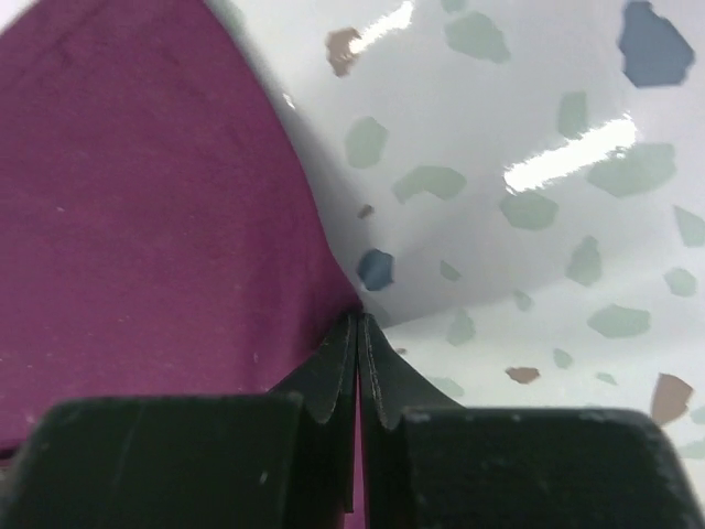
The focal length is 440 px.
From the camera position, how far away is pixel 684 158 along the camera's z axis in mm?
107

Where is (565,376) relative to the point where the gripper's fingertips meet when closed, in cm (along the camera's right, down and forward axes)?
(7.3, 1.9, 0.1)

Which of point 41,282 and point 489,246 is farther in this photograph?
point 41,282

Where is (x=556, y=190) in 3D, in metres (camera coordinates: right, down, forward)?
(0.053, -0.022, 0.116)

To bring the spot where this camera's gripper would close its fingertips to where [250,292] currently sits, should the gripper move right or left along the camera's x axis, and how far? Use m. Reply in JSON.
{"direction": "left", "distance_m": 0.035}

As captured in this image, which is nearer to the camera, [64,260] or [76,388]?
[64,260]

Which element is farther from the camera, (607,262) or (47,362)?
(47,362)

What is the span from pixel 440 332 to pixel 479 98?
0.076m

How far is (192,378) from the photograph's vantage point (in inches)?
6.45

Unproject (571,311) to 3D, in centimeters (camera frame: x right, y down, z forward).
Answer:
(6.6, 1.3, 13.6)

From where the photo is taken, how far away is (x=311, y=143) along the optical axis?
0.119 m

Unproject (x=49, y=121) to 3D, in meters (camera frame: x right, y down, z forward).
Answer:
(-0.089, -0.043, 0.122)

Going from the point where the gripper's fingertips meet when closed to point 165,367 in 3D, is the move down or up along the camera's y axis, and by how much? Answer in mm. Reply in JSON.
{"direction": "down", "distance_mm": 18}

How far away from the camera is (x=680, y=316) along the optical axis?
0.131 metres

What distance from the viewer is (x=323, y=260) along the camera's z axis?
0.443 ft

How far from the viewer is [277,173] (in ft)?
0.402

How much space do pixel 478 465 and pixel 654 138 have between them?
0.357 ft

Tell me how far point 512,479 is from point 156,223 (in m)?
0.130

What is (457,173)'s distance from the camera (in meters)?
0.118

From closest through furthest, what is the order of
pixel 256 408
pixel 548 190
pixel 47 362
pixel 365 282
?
1. pixel 256 408
2. pixel 548 190
3. pixel 365 282
4. pixel 47 362

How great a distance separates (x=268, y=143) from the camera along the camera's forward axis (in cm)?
11.9

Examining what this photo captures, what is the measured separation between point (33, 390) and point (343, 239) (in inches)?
5.94

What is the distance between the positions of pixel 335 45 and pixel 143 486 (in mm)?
103

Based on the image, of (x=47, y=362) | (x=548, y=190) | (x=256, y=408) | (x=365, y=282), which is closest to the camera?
(x=256, y=408)

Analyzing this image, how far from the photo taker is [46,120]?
0.401ft

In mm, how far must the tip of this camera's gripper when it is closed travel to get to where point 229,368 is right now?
51

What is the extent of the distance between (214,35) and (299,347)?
96 millimetres
